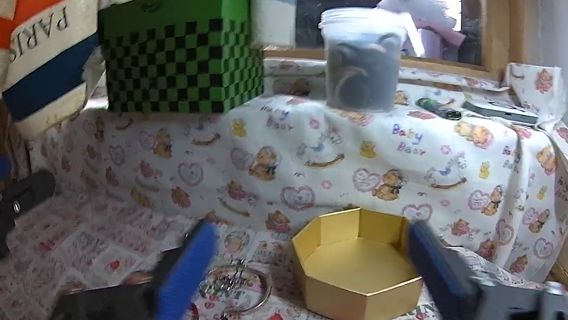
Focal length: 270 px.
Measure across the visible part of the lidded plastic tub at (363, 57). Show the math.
Physical size ~ 7.8 cm
Edges: (325, 57), (400, 61)
Size in pixels = sqrt((400 - 325)**2 + (61 - 57)**2) = 75 px
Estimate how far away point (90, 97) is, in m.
0.323
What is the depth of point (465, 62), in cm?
41.7
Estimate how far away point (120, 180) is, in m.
0.322
